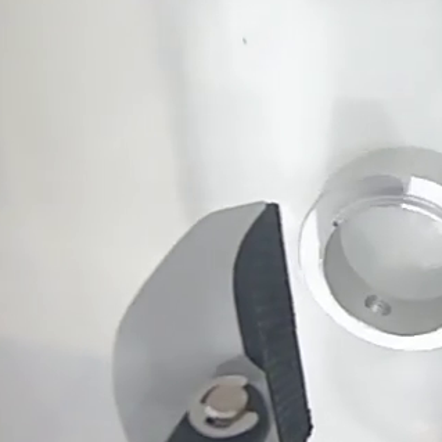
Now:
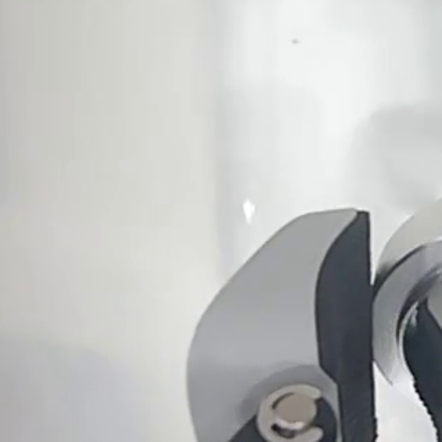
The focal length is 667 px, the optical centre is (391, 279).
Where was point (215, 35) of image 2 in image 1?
[168, 41]
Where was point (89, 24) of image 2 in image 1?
[51, 38]
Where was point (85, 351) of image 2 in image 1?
[76, 355]
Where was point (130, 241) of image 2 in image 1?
[109, 247]
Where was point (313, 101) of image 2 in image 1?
[266, 101]
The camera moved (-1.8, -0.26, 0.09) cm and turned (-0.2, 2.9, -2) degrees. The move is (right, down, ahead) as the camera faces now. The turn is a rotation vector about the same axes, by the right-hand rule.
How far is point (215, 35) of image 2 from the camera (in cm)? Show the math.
In image 1: (168, 41)
Lens distortion: small
Without the rotation = (168, 41) rotated by (0.2, -2.9, 2) degrees = (138, 26)
Parallax in x = 138 − 215 = -77 px
Pixels from centre = 138 − 391 = -253 px
Depth = (focal length × move right − pixels from centre × move ahead) / parallax = (667 × (-1.8) − (-253) × 0.09) / (-77) = (-1200.6 − (-22.77)) / (-77) = -1177.83 / (-77) = 15.3 cm
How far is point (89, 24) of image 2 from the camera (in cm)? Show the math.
In image 1: (51, 38)
Lens distortion: too large to triangulate
Depth by eye ≈ 15.4 cm
